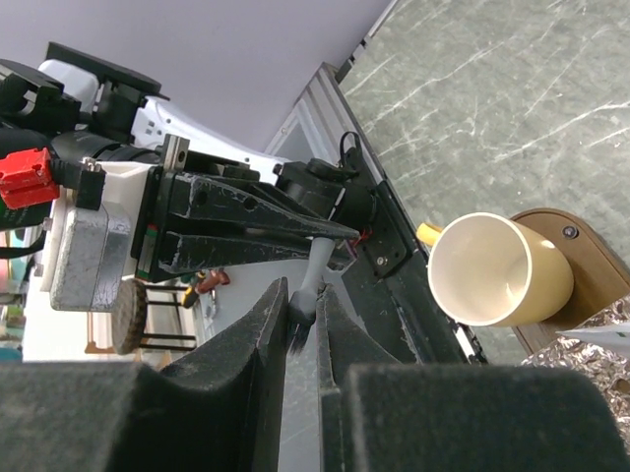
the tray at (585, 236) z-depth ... 34 cm
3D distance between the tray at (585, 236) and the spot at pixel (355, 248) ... 29 cm
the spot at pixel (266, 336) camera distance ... 9 cm
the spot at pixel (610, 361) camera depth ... 27 cm
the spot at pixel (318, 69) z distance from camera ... 73 cm
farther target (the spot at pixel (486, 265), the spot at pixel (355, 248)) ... the spot at pixel (355, 248)
